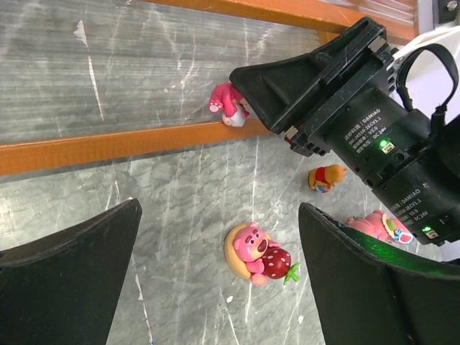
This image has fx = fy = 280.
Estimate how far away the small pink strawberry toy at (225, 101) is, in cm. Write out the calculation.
Physical span: about 4.3 cm
Edges: (213, 89), (244, 120)
Span in pixels = sqrt((244 - 213)^2 + (120 - 89)^2) = 44 px
Depth = focal length * physical span / span in pixels = 280 * 4.3 / 44 = 27.4 cm
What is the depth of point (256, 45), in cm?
38.6
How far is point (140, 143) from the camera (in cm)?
24.2
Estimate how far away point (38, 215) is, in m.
0.213
